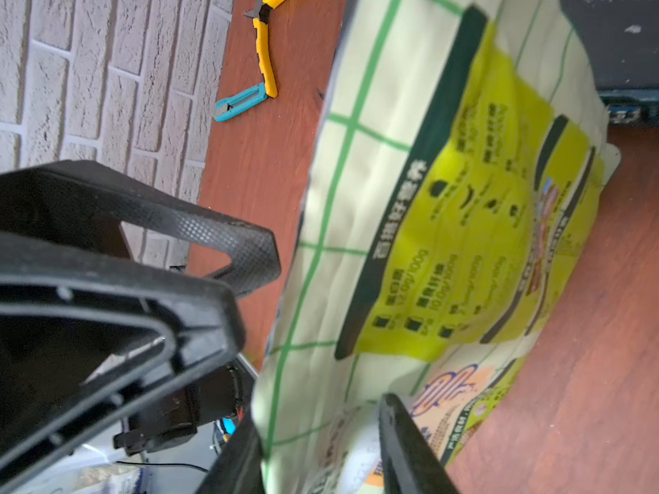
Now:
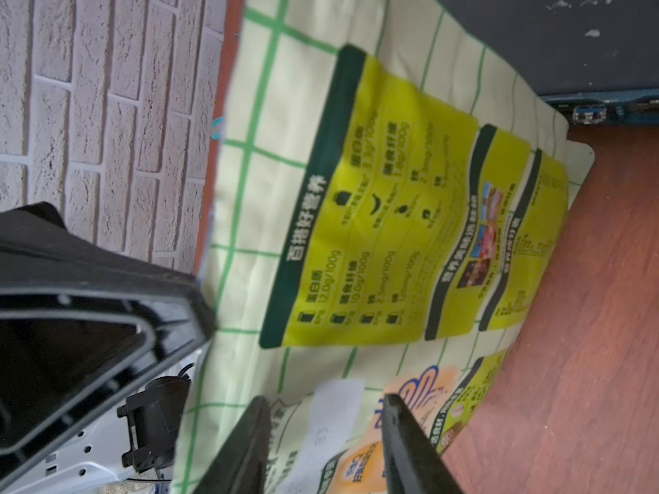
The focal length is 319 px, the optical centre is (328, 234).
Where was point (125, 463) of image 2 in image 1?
[116, 445]
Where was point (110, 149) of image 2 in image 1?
[108, 124]
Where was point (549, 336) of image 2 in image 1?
[560, 335]
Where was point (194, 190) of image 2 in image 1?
[193, 173]
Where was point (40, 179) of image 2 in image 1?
[34, 151]
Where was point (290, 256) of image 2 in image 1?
moved
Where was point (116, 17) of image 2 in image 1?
out of view
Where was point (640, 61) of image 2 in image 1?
out of view
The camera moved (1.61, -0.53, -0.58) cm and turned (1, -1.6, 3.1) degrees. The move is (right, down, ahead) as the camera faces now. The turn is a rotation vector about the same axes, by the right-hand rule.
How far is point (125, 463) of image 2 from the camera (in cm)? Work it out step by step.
Same point in image 1: (116, 445)
Lens distortion: small, but non-square pixels can throw off triangulation
Estimated depth: about 33.3 cm
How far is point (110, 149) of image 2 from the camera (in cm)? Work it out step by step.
Same point in image 1: (108, 124)
Lens distortion: small, but non-square pixels can throw off triangulation
Estimated depth: about 55.3 cm
